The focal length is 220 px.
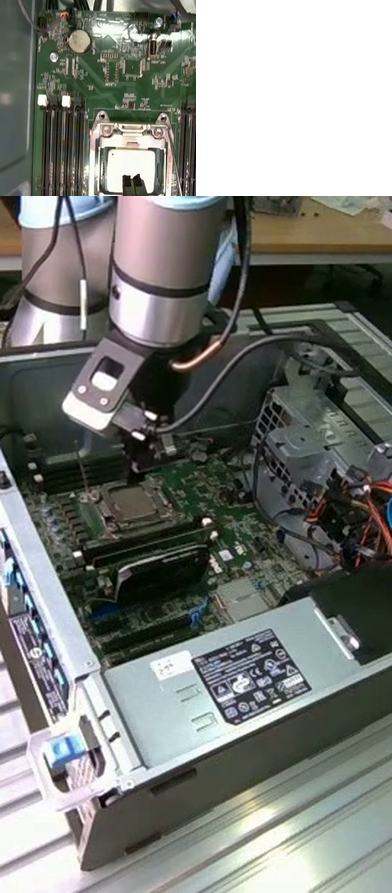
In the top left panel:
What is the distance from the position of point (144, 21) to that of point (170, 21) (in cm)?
2.6

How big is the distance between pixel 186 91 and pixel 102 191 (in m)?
0.119

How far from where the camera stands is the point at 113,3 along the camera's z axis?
22.6 cm

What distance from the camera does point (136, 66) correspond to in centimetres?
20.6

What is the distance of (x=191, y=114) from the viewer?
0.630 ft

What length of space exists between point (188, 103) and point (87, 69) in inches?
3.77

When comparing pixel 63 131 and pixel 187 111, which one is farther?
pixel 63 131

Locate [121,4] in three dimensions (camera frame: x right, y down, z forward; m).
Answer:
(0.024, -0.093, 0.224)

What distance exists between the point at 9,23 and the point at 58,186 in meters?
0.143

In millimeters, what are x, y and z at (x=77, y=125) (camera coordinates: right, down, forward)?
(-18, 26, 207)

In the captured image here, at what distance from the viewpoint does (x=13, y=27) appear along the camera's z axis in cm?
18.0

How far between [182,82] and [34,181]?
165 mm

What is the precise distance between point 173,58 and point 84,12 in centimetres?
9.3

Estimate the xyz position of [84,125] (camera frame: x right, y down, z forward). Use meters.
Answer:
(-0.013, 0.025, 0.207)

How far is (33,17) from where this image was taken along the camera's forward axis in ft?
0.692

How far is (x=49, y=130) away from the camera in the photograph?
0.687 ft

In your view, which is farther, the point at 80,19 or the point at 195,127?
the point at 80,19

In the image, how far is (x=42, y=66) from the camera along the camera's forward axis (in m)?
0.216

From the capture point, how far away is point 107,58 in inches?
8.22

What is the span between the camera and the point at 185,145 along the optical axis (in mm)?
194

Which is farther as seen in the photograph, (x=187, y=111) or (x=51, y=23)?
(x=51, y=23)
